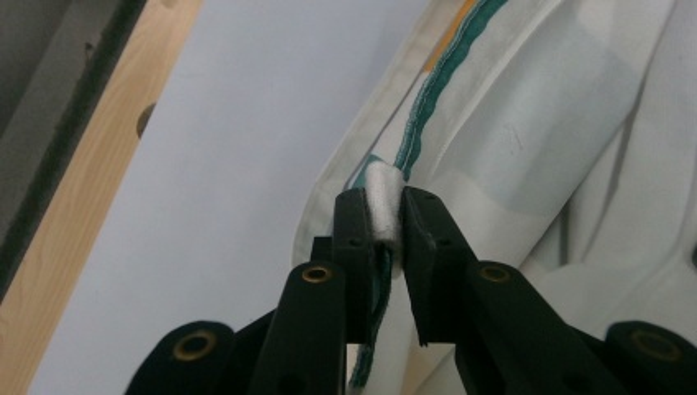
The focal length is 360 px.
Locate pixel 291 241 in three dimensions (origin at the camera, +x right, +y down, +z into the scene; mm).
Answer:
(-48, 36, 297)

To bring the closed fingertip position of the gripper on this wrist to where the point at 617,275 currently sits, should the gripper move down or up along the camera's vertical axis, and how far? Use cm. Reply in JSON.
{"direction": "down", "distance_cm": 3.7}

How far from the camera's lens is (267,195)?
31.0cm

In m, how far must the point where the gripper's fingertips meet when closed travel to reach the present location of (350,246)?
0.036

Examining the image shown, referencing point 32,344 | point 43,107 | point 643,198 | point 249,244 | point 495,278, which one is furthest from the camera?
point 43,107

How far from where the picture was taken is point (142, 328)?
0.305 m

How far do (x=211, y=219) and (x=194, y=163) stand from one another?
5.8 cm

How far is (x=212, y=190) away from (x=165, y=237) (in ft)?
0.199

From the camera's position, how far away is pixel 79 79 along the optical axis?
120.1 centimetres

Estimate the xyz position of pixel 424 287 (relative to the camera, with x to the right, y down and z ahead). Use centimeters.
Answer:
(1.6, 1.9, 7.4)

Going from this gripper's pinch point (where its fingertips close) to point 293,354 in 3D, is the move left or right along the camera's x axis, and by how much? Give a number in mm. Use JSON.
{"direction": "left", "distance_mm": 18}

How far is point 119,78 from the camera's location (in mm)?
397

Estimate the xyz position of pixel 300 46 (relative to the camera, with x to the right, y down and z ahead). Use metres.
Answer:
(-0.047, -0.143, 0.337)

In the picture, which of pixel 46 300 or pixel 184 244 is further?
pixel 46 300

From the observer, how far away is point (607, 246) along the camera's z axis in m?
0.200

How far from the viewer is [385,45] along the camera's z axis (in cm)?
32.1

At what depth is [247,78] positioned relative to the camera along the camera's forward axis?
0.341m

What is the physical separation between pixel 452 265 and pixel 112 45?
1505 mm

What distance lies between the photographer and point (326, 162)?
12.05 inches

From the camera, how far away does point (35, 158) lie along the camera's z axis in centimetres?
116.3

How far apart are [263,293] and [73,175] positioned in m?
0.265

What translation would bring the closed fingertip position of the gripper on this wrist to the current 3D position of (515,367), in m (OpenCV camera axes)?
(0.014, 0.017, -0.063)

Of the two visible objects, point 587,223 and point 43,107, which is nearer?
point 587,223

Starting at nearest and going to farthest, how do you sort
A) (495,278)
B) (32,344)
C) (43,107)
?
(495,278)
(32,344)
(43,107)

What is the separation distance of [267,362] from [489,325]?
35mm

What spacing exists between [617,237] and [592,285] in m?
0.030

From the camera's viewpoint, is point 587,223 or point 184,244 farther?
point 184,244
